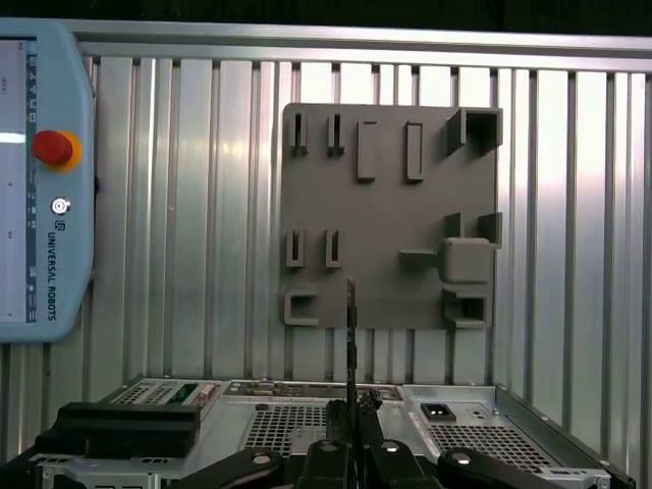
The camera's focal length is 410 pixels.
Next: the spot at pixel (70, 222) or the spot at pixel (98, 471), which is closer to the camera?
spot at pixel (98, 471)
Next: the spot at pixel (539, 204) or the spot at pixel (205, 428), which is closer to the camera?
spot at pixel (205, 428)
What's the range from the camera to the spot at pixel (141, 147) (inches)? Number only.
15.5
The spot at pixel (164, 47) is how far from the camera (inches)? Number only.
15.6
